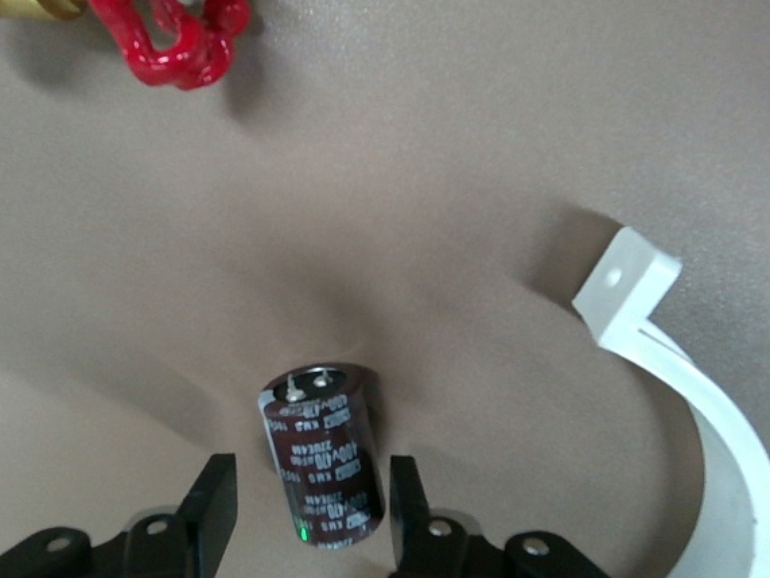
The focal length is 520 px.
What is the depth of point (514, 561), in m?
0.104
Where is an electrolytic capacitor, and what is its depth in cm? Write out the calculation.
Position in the image: (319, 461)
Opposite edges: (309, 365), (334, 549)
Apparent size = √((334 − 309)² + (549 − 365)²) = 186 px
True size ≈ 5.3 cm
Depth = focal length × true size ÷ apparent size = 520 × 5.3 ÷ 186 = 14.8 cm
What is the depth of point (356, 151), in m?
0.140
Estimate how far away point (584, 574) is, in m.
0.099
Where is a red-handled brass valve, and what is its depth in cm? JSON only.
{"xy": [179, 30], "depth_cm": 10.4}
